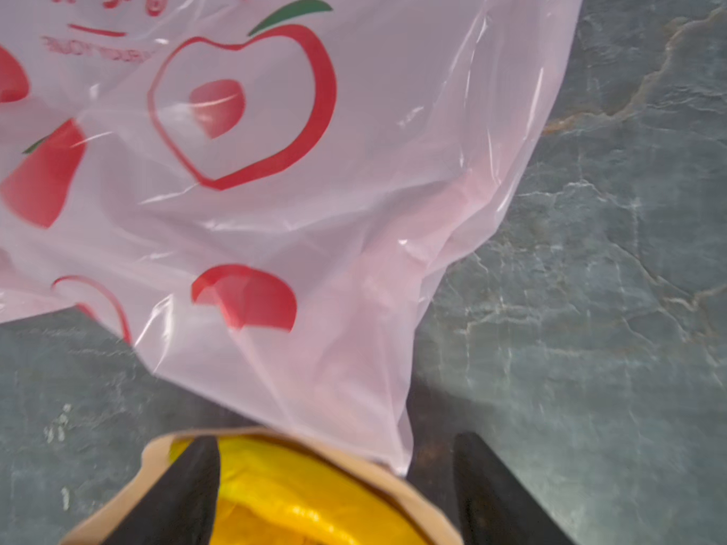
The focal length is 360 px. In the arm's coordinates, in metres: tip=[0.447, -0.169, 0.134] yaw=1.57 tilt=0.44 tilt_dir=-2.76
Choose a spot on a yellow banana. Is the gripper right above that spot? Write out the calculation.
Yellow banana: at (308, 497)
Where the gripper would land: (359, 332)
Error right in the image ≈ -0.017 m
Error up in the image ≈ -0.054 m
Image right, in the arm's axes = (cos(yaw), sin(yaw)) = (cos(1.57), sin(1.57)) = (0.001, 1.000)
Image up, in the arm's axes = (-sin(yaw), cos(yaw)) = (-1.000, 0.001)
Move = error right × image right + error up × image up = -0.017 × (0.001, 1.000) + (-0.054) × (-1.000, 0.001) = (0.054, -0.017) m
New position = tip + move = (0.447, -0.169) + (0.054, -0.017) = (0.501, -0.186) m
Length of the move = √(0.054² + (-0.017)²) = 0.057 m
Lined up (within 0.02 m)? 0.057 ≥ 0.02, so no
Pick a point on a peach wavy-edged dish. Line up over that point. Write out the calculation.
Peach wavy-edged dish: at (407, 495)
Where the gripper would land: (359, 332)
Error right in the image ≈ 0.026 m
Error up in the image ≈ -0.052 m
Image right, in the arm's axes = (cos(yaw), sin(yaw)) = (cos(1.57), sin(1.57)) = (0.001, 1.000)
Image up, in the arm's axes = (-sin(yaw), cos(yaw)) = (-1.000, 0.001)
Move = error right × image right + error up × image up = 0.026 × (0.001, 1.000) + (-0.052) × (-1.000, 0.001) = (0.052, 0.026) m
New position = tip + move = (0.447, -0.169) + (0.052, 0.026) = (0.499, -0.143) m
Length of the move = √(0.052² + 0.026²) = 0.058 m
Lined up already (within 0.02 m)? 0.058 ≥ 0.02, so no
